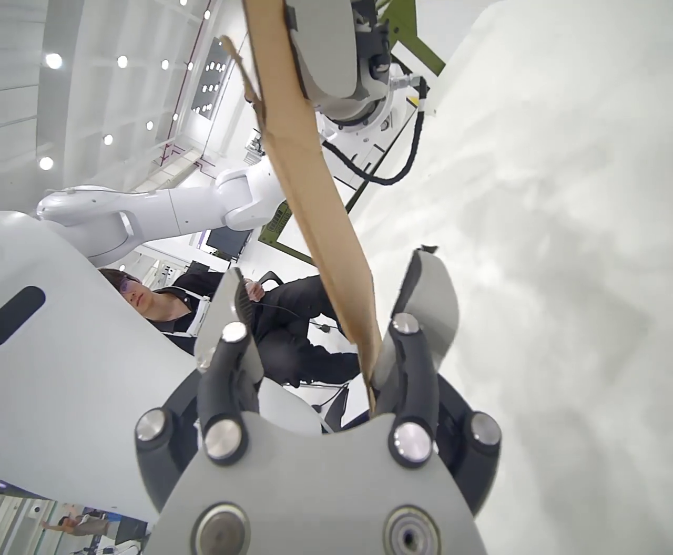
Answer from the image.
Let me know the depth of the point at (113, 165). I need it in mm.
4836 mm
Let me know the depth of the point at (476, 95). I need it in mm.
410 mm
Let me know the depth of the point at (461, 414). I need it in mm.
70 mm
Let me know the depth of the point at (327, 34). I need it in mm.
117 mm
Let me know the depth of the point at (333, 360). I need it in mm.
1003 mm
Let me know the depth of the point at (93, 118). I need it in mm.
3976 mm
